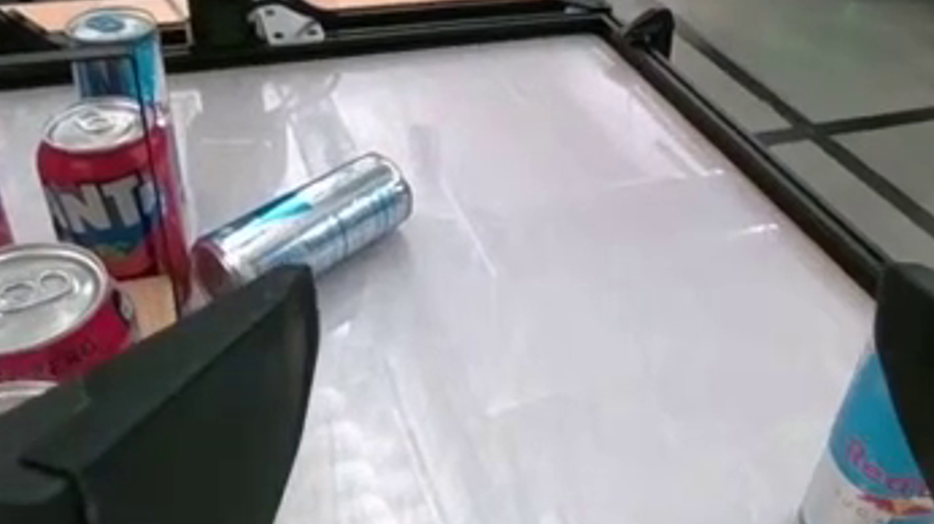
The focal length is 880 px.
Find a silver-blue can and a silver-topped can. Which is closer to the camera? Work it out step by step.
Silver-blue can: at (325, 220), depth ≈ 52.2 cm
Silver-topped can: at (25, 317), depth ≈ 27.1 cm
Comparison: 27.1 < 52.2
Closer: silver-topped can
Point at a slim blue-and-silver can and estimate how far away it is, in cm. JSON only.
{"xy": [865, 511], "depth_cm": 36.3}
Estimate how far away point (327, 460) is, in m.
0.437
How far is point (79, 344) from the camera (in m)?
0.269
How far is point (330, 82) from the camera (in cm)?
77.4
